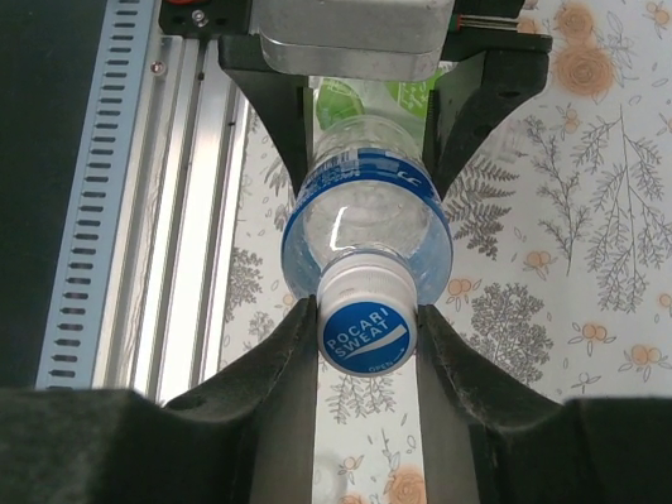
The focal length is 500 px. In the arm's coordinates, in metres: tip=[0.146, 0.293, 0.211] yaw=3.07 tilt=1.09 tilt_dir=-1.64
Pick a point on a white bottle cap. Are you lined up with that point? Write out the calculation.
White bottle cap: pixel (368, 327)
Spot straight below the gripper: (370, 314)
Error right in the picture ~ 0.000 m
Error up in the picture ~ -0.005 m
Picture right, in the arm's axes = (cos(yaw), sin(yaw)) = (cos(3.07), sin(3.07)) = (-0.997, 0.072)
Picture up, in the arm's axes = (-sin(yaw), cos(yaw)) = (-0.072, -0.997)
Move = error right * picture right + error up * picture up = 0.000 * (-0.997, 0.072) + (-0.005) * (-0.072, -0.997) = (0.000, 0.005) m
Target = tip + move = (0.146, 0.293) + (0.000, 0.005) = (0.146, 0.298) m
Length of the move = sqrt(0.000**2 + 0.005**2) = 0.005 m
Lined up (within 0.02 m)? 0.005 < 0.02, so yes
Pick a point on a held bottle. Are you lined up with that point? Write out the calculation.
Held bottle: pixel (366, 215)
Spot straight below the gripper: (370, 314)
Error right in the picture ~ -0.002 m
Error up in the picture ~ 0.035 m
Picture right, in the arm's axes = (cos(yaw), sin(yaw)) = (cos(3.07), sin(3.07)) = (-0.997, 0.072)
Picture up, in the arm's axes = (-sin(yaw), cos(yaw)) = (-0.072, -0.997)
Move = error right * picture right + error up * picture up = -0.002 * (-0.997, 0.072) + 0.035 * (-0.072, -0.997) = (-0.001, -0.035) m
Target = tip + move = (0.146, 0.293) + (-0.001, -0.035) = (0.145, 0.258) m
Length of the move = sqrt((-0.001)**2 + (-0.035)**2) = 0.035 m
Lined up (within 0.02 m)? 0.035 >= 0.02, so no
